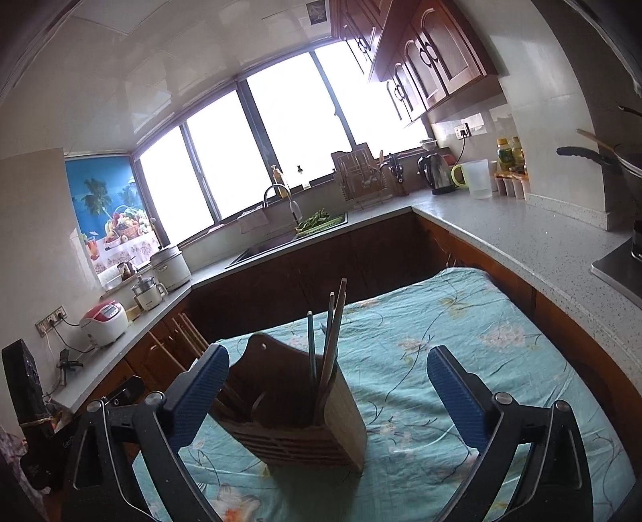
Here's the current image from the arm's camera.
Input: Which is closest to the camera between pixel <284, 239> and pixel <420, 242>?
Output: pixel <420, 242>
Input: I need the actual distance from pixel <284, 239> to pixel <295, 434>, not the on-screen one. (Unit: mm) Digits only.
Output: 1488
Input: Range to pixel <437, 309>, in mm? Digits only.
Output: 448
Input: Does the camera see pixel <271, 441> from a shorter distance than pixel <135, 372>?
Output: Yep
